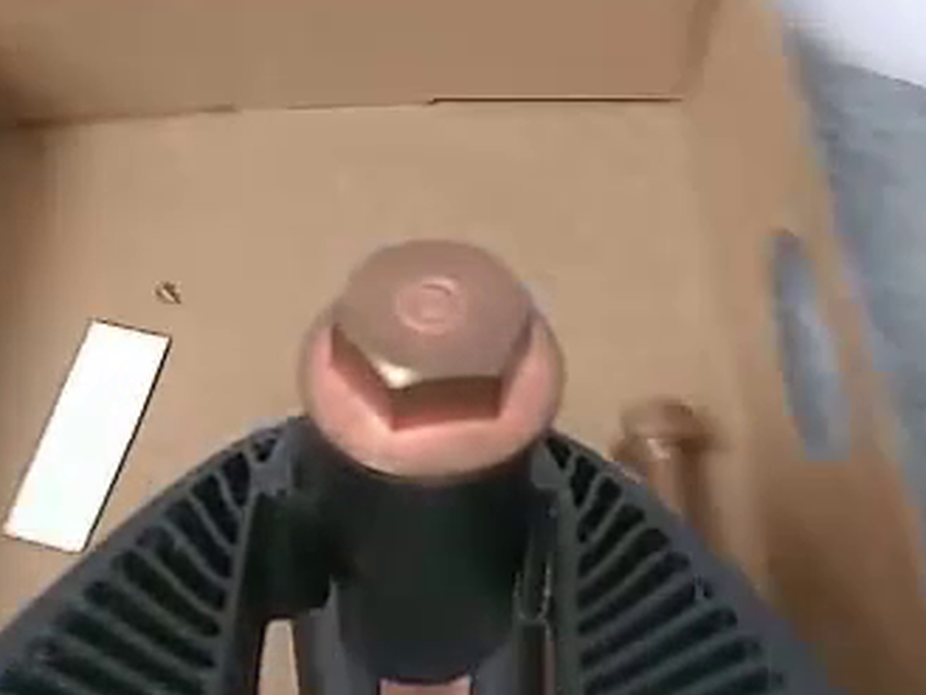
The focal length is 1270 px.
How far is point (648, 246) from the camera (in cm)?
30.6
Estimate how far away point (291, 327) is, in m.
0.288
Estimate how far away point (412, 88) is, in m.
0.320
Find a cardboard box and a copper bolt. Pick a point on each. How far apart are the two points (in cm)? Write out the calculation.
Cardboard box: at (77, 111), depth ≈ 31.6 cm
Copper bolt: at (665, 445), depth ≈ 26.3 cm
Difference in the image plane ≈ 15.8 cm
Depth difference = 31.6 - 26.3 = 5.3 cm
Straight-line distance = sqrt(difference in the image plane^2 + depth difference^2) = sqrt(15.8^2 + 5.3^2) = 16.7 cm
